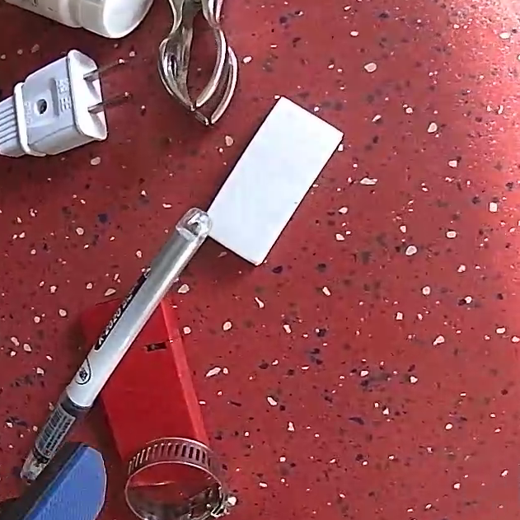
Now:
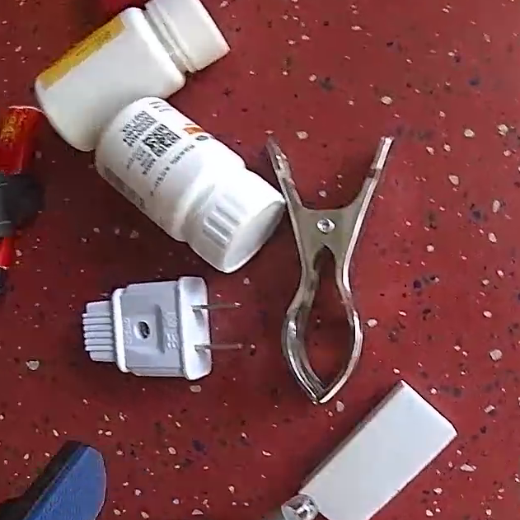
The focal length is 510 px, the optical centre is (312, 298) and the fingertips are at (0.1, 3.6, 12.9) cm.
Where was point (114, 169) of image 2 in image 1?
out of view
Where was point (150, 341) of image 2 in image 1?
[48, 113]
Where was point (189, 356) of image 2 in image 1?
[83, 116]
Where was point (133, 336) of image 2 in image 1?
[33, 115]
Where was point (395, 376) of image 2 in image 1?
[276, 99]
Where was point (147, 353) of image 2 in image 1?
[45, 125]
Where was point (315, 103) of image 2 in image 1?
out of view
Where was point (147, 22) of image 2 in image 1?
out of view
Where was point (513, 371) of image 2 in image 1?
[392, 80]
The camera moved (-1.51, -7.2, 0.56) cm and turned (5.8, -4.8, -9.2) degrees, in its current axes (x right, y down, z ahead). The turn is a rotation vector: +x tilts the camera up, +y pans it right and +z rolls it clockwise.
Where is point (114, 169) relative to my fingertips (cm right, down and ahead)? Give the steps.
In image 1: out of view, so can't triangulate
Depth by eye ≈ 14.2 cm
Right of the camera ≈ -6.0 cm
Down from the camera ≈ -3.9 cm
From the fingertips = (right, down, depth) - fingertips = (-6.0, -3.9, 14.2) - (0.1, 3.6, 12.9) = (-6.1, -7.5, 1.3) cm
Between the fingers? no
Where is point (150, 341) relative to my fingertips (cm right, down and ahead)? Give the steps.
In image 1: (48, 113)
Lens distortion: too large to triangulate
Depth by eye ≈ 15.6 cm
Right of the camera ≈ -5.1 cm
Down from the camera ≈ 1.4 cm
From the fingertips = (right, down, depth) - fingertips = (-5.1, 1.4, 15.6) - (0.1, 3.6, 12.9) = (-5.2, -2.2, 2.7) cm
Between the fingers? no
